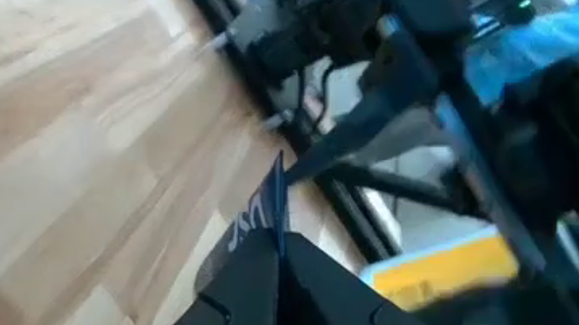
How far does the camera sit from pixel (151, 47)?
Roughly 0.457 m.

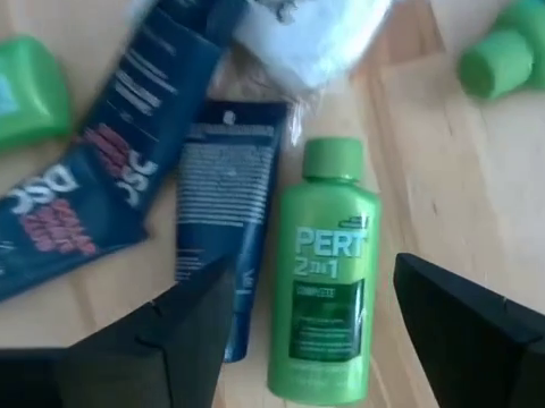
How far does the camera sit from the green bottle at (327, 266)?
Roughly 0.128 m.

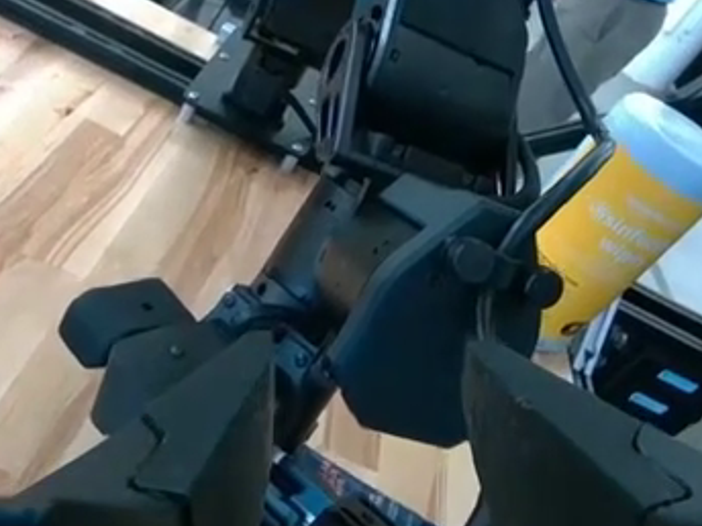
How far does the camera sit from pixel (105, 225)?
Roughly 0.473 m.

